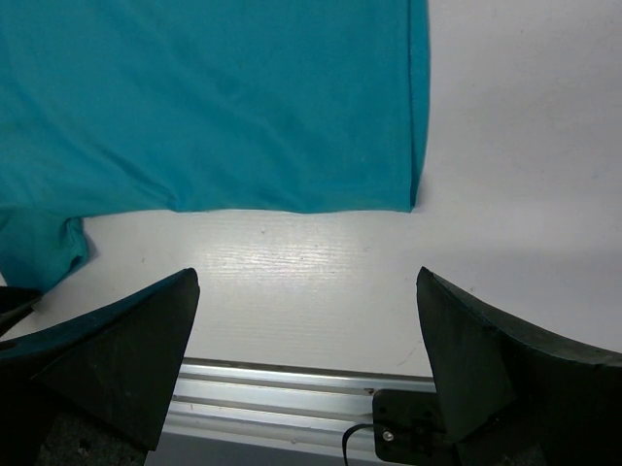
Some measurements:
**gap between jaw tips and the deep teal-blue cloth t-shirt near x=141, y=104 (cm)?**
31.3 cm

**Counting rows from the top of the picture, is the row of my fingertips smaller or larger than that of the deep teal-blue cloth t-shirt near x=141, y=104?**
larger

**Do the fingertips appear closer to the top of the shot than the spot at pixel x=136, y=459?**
yes

